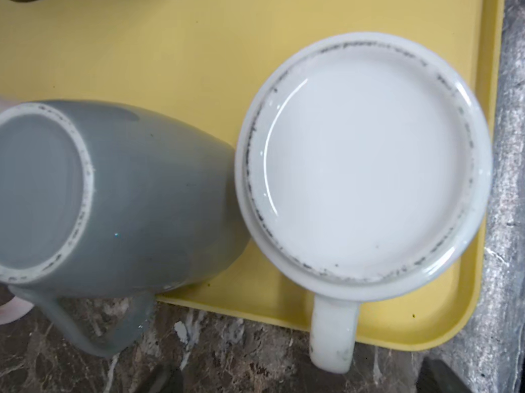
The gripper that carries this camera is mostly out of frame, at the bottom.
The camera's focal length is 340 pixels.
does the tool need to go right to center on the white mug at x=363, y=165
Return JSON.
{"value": true}
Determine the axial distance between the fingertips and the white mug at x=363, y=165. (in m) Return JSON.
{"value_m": 0.035}
